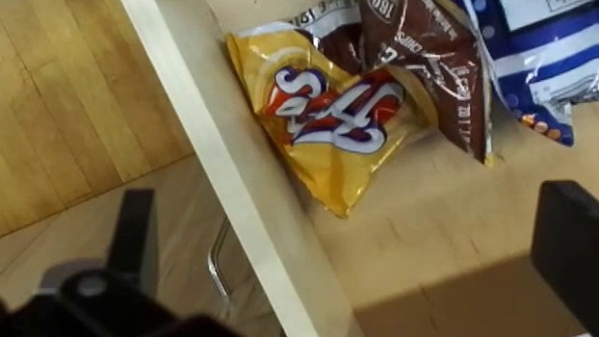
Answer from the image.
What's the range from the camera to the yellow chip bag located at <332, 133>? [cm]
35.3 centimetres
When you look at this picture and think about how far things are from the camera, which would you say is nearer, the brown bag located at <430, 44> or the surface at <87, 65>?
the brown bag located at <430, 44>
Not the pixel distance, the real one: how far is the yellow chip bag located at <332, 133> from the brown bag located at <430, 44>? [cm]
6.7 centimetres
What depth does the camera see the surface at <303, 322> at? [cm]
30.0 centimetres
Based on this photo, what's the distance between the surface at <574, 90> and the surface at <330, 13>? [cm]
11.7 centimetres
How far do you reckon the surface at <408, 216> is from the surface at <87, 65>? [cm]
85.8 centimetres
